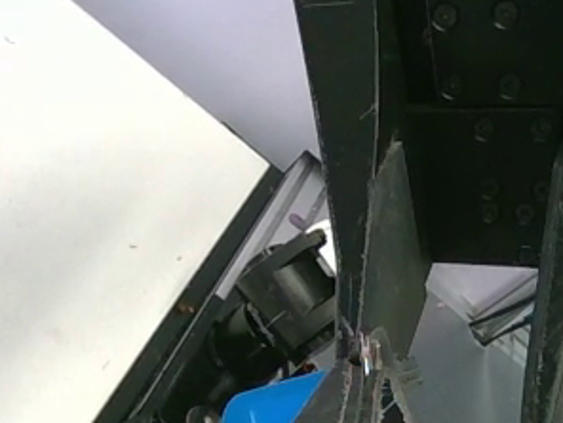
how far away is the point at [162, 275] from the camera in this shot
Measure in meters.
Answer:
Around 0.654 m.
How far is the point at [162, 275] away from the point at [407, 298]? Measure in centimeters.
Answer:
Estimated: 48.1 cm.
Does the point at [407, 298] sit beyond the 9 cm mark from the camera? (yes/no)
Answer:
Yes.
